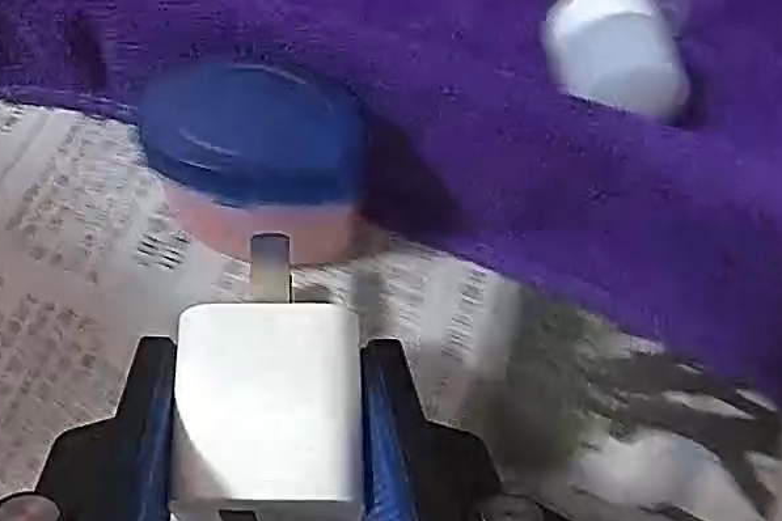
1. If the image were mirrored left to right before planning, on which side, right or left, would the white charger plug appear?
right
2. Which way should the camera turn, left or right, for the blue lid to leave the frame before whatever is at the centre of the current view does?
right
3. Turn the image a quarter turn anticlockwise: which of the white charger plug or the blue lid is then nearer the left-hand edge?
the blue lid
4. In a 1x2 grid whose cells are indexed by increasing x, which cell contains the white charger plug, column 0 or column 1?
column 0
